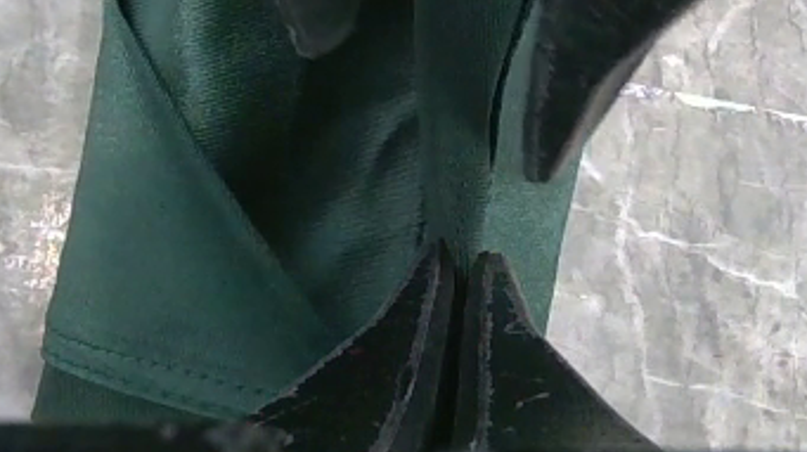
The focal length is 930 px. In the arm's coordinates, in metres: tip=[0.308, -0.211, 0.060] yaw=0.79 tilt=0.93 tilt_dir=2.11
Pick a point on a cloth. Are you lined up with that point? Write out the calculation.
Cloth: at (178, 259)
Going straight down, the gripper lands at: (408, 251)
Error right in the picture ~ -0.045 m
Error up in the picture ~ 0.000 m
Picture right, in the arm's axes = (cos(yaw), sin(yaw)) = (cos(0.79), sin(0.79)) = (0.704, 0.710)
Picture up, in the arm's axes = (-sin(yaw), cos(yaw)) = (-0.710, 0.704)
Move = error right * picture right + error up * picture up = -0.045 * (0.704, 0.710) + 0.000 * (-0.710, 0.704) = (-0.032, -0.032) m
Target = tip + move = (0.308, -0.211) + (-0.032, -0.032) = (0.276, -0.243) m
Length of the move = sqrt((-0.032)**2 + (-0.032)**2) = 0.045 m
Lined up (within 0.02 m)? 0.045 >= 0.02, so no
